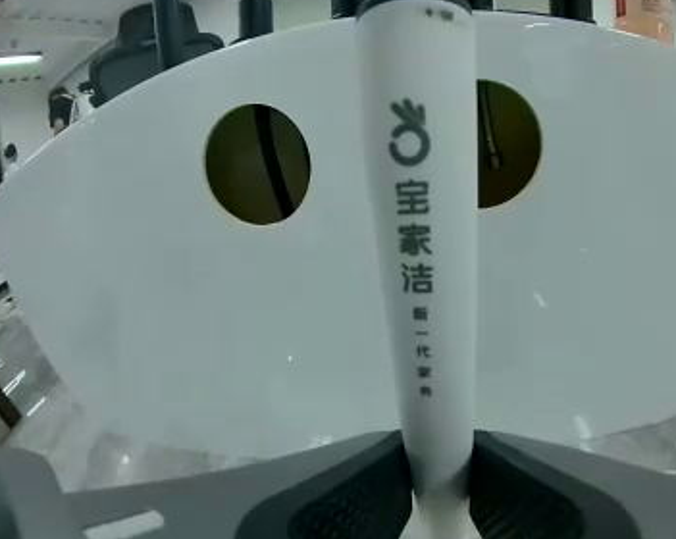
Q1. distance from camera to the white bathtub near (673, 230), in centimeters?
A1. Around 16.2 centimeters

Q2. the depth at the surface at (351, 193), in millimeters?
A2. Around 249 millimeters

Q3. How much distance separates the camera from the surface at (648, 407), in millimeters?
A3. Around 244 millimeters

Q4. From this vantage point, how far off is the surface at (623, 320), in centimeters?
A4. Around 21.5 centimeters

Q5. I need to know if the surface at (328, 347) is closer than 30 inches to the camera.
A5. Yes

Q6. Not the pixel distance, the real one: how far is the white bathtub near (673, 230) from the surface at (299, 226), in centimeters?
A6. Around 37.6 centimeters

